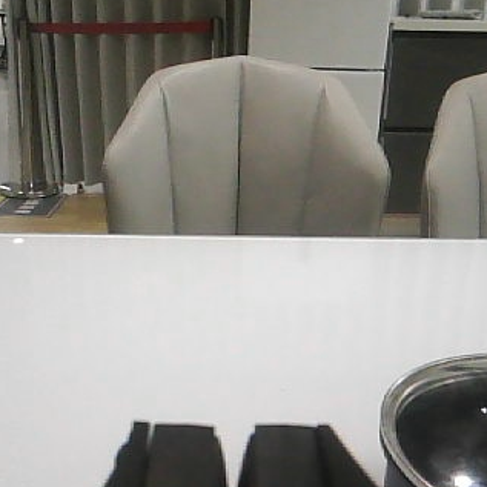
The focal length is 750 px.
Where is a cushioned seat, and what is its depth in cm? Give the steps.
Position in the image: (232, 145)
Edges: (109, 145), (378, 145)
Apparent size = 378 − 109 = 269 px
True size ≈ 44.3 cm
Distance = focal length × true size ÷ apparent size = 750 × 44.3 ÷ 269 = 123.5 cm
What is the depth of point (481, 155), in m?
1.280
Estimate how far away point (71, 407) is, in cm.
52.2
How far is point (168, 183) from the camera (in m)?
1.289
